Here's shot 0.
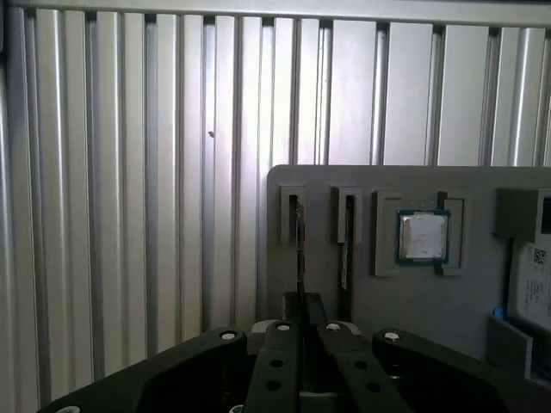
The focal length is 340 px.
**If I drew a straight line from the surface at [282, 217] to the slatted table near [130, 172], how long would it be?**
The distance is about 111 millimeters.

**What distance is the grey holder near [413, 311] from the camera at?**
It's 243 millimeters away.

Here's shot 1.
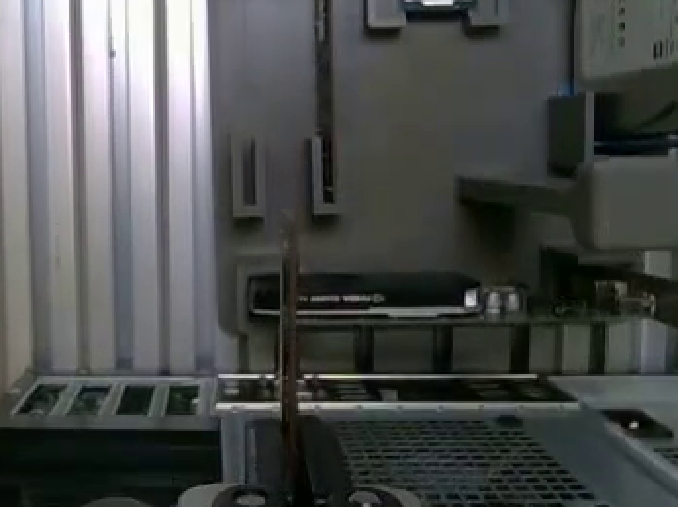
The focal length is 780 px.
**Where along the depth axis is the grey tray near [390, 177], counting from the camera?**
Roughly 375 millimeters.

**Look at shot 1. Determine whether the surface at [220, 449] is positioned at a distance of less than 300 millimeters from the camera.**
yes

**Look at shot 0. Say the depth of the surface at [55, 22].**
Depth: 226 millimeters.

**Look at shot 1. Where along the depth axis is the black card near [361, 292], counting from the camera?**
About 308 millimeters from the camera.

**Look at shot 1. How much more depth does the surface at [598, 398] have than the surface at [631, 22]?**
70 millimeters more distance.

